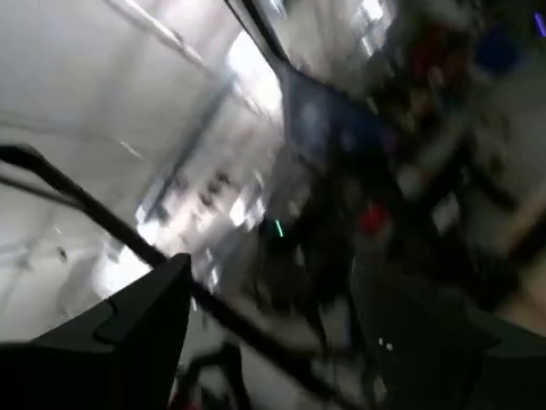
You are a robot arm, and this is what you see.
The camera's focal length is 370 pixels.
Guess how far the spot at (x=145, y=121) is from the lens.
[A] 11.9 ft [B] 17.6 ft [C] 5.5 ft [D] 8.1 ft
[A] 11.9 ft
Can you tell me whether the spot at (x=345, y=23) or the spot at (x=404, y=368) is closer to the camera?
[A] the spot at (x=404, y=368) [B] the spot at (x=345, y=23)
[A] the spot at (x=404, y=368)
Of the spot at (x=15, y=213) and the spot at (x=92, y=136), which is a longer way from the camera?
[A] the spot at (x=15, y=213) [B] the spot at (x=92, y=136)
[B] the spot at (x=92, y=136)
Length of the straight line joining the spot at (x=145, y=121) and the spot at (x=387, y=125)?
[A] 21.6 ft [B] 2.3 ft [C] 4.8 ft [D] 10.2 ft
[D] 10.2 ft
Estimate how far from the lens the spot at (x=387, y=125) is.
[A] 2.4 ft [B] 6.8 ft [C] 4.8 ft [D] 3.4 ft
[D] 3.4 ft
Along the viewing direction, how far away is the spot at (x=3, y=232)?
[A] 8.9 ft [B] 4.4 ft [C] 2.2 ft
[A] 8.9 ft
